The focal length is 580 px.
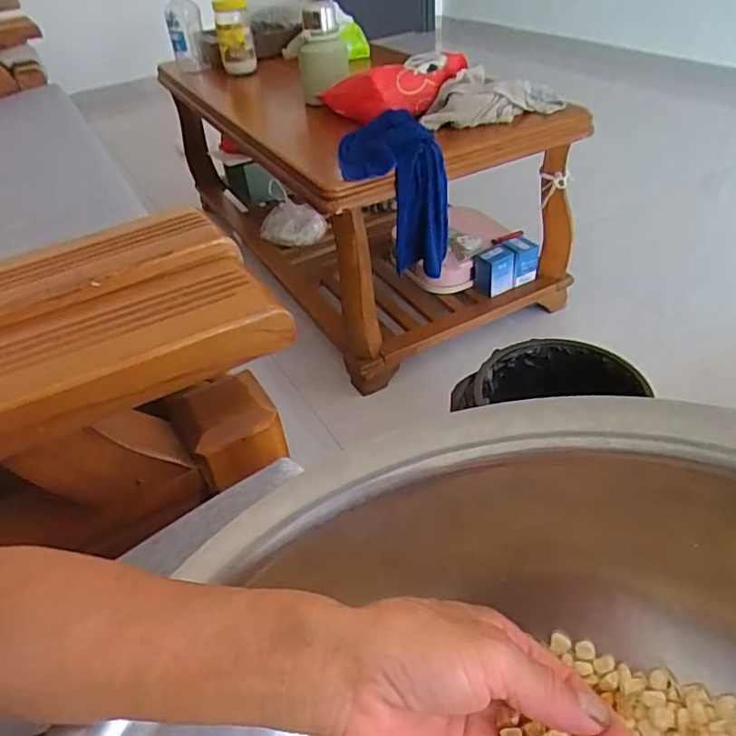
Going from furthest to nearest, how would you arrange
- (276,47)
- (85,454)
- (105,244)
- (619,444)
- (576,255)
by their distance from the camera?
(576,255)
(276,47)
(105,244)
(85,454)
(619,444)

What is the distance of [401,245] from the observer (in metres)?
1.012

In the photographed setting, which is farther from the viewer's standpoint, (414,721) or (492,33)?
(492,33)

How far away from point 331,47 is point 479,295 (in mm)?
555

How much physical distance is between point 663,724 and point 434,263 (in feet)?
2.717

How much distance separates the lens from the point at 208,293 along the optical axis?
1.579 feet

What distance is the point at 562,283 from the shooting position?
1248 mm

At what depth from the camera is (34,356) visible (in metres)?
0.436

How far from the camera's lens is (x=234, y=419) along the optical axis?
0.523 metres

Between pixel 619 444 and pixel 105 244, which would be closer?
pixel 619 444

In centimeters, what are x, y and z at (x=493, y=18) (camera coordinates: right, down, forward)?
(49.3, -137.1, 229.0)

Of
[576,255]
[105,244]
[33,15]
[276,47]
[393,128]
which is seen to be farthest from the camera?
[33,15]

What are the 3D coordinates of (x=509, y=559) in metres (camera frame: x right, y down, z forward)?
(0.078, 0.105, 0.320)

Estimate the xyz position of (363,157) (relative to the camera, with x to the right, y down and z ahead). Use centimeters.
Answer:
(-0.7, -37.4, 103.6)

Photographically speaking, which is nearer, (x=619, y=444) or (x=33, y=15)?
(x=619, y=444)

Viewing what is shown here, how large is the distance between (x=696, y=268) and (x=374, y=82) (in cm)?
113.1

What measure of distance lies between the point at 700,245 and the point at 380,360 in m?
1.127

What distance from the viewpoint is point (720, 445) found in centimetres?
25.5

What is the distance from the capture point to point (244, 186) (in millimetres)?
1703

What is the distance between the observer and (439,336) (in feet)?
3.870

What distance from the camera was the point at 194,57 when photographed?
1.618m

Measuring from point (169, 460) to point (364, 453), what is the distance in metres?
0.245

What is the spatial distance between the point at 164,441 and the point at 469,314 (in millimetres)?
840
